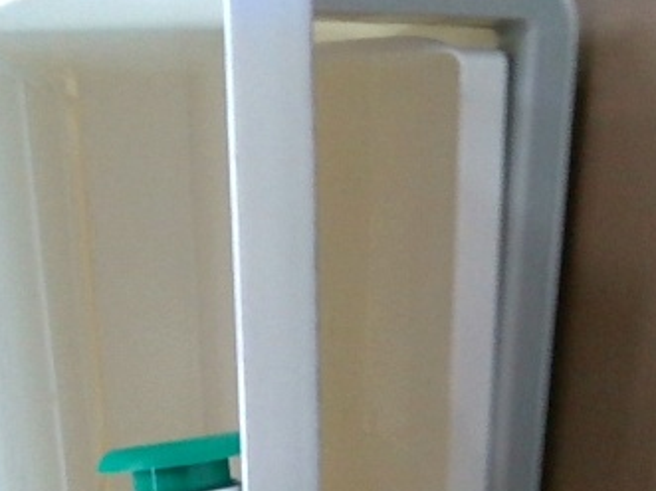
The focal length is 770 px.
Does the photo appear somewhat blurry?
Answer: Yes, the photo appears somewhat blurry.
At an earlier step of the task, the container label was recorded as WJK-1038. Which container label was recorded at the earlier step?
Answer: The recorded container label was WJK-1038.
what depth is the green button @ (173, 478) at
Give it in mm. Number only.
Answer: 177
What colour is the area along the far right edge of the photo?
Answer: Brown
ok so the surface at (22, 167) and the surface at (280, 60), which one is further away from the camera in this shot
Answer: surface at (22, 167)
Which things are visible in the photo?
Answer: Pale vertical bar, grey-rimmed frame, beige panels, green flat-topped object, brown surface
